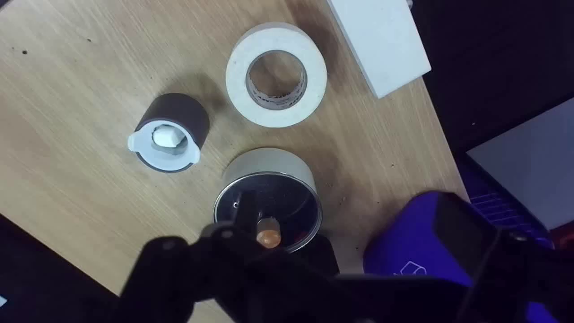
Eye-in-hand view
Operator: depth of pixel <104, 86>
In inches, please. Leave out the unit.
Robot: 19.0
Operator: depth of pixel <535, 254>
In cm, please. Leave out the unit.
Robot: 10.9
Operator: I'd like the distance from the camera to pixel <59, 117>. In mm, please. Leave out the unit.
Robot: 504
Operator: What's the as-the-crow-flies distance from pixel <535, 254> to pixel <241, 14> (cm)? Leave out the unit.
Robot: 42.8
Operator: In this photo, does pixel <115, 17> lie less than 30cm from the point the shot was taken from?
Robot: No.
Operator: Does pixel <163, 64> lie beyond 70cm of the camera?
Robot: No.
